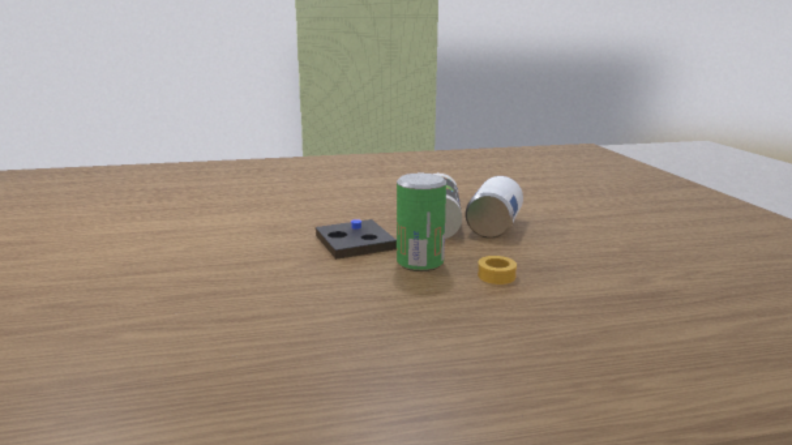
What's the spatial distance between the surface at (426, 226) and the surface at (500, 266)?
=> 11.8 centimeters
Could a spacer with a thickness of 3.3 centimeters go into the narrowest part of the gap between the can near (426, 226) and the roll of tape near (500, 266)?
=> yes
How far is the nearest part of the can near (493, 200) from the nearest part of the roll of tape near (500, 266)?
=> 10.5 centimeters
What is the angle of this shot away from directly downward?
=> 70 deg
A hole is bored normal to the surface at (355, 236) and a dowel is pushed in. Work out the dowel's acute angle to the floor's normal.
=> 1 deg
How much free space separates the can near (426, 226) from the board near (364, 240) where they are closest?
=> 2.6 centimeters
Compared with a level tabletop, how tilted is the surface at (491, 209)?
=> 90 deg
